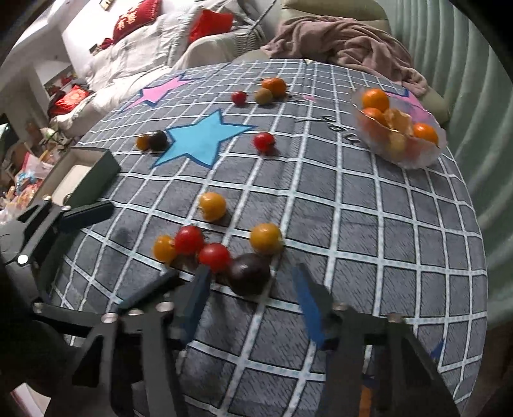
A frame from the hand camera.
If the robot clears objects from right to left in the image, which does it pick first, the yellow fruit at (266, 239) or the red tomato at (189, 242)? The yellow fruit.
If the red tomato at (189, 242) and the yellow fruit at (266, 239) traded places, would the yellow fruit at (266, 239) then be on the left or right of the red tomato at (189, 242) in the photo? Left.
